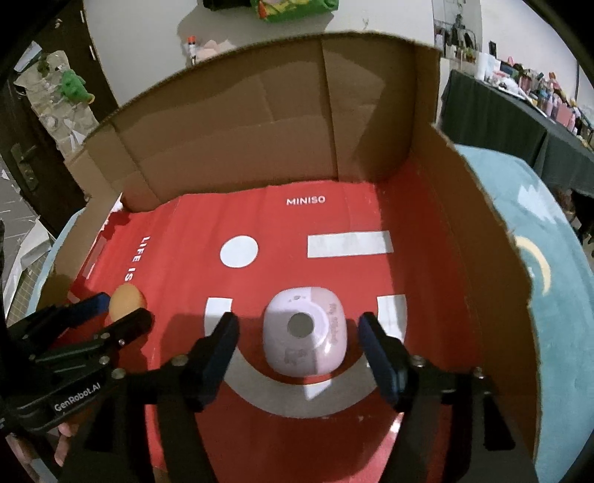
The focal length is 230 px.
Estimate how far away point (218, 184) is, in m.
0.218
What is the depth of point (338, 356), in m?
0.106
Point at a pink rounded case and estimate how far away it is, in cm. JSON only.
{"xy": [305, 335], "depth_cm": 10.7}
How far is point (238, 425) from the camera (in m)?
0.106
